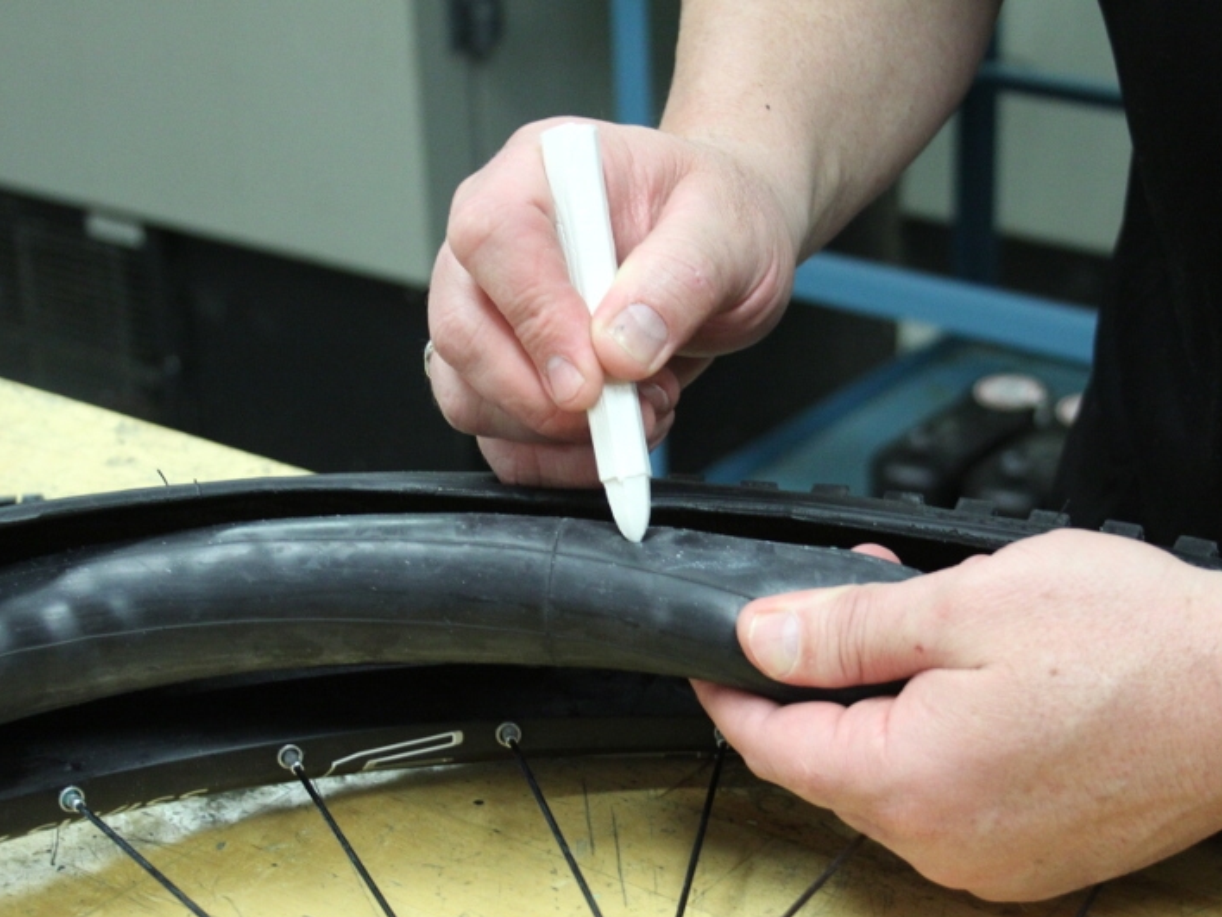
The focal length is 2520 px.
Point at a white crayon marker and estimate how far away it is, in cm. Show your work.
Pixel: (594, 284)
Edge pixels: (566, 125), (636, 539)
Apparent span = √((636 - 566)² + (539 - 125)²) = 420 px
Physical span ≈ 11.5 cm
Distance from the camera = focal length · physical span / apparent span = 2520 · 11.5 / 420 = 69.0 cm
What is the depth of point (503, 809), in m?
0.73
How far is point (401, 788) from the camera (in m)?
0.74
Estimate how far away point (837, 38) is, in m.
0.82
